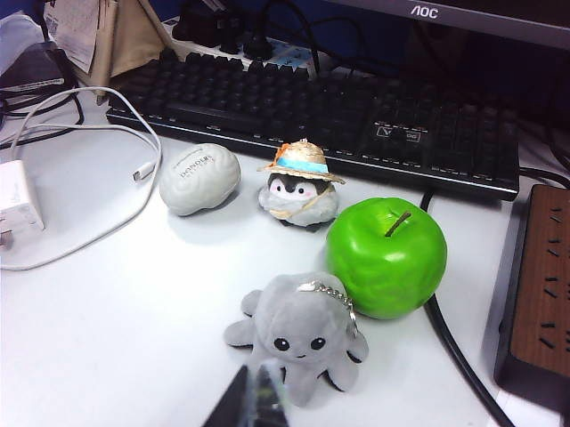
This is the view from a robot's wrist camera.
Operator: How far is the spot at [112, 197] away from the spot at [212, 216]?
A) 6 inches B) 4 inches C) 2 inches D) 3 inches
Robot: B
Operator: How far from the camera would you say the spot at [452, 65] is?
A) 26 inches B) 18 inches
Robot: B
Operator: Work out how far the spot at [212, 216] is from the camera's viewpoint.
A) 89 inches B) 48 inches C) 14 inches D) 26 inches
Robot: C
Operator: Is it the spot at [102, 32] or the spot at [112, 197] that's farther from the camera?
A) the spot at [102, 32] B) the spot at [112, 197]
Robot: A
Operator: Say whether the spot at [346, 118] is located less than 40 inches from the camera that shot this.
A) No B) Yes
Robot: B
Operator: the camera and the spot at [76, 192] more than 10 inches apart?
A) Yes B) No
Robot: A
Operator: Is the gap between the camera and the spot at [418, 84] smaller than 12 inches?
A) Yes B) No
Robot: B
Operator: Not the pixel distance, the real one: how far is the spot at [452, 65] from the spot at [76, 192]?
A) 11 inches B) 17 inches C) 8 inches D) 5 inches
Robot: B
